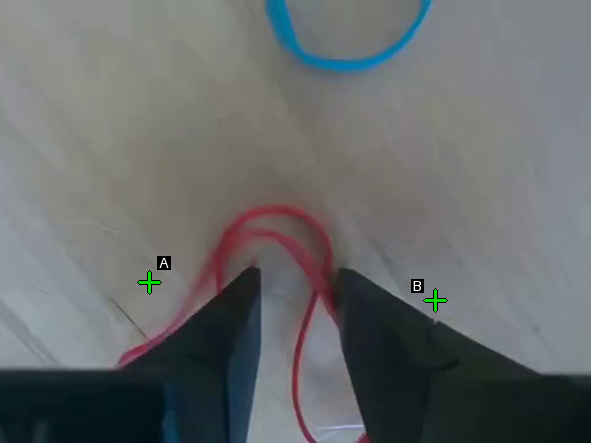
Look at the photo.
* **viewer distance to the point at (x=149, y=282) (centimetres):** 9.5
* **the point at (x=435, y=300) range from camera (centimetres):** 10.4
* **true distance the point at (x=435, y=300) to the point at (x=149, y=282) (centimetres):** 7.1
